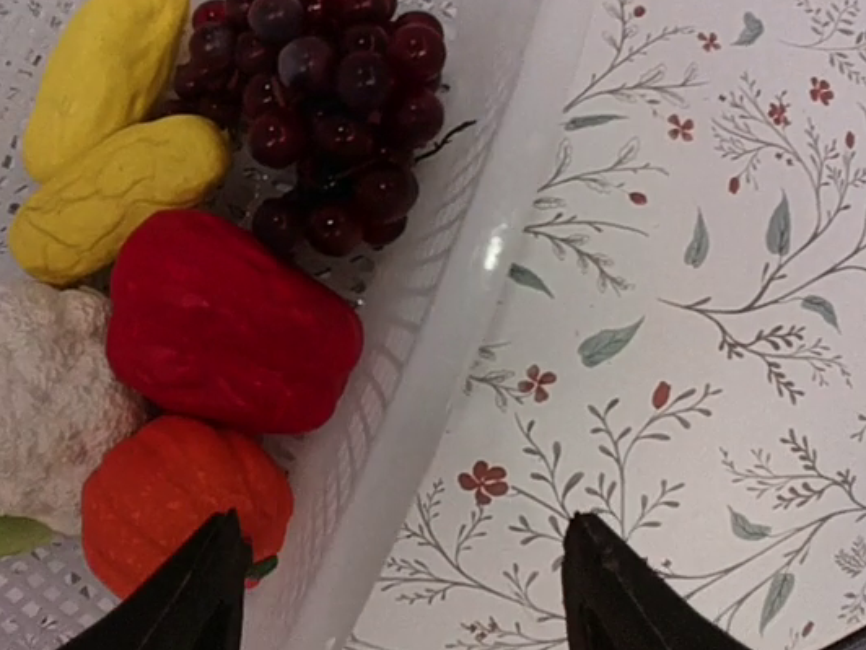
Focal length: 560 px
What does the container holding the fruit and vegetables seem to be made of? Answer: It seems to be made of white plastic.
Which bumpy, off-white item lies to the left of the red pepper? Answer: The cauliflower-like item
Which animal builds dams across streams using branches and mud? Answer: The beaver
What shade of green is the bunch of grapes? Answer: The grapes are dark red, not green.
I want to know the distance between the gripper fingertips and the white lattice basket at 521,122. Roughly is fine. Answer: The white lattice basket at 521,122 is 19 cm away.
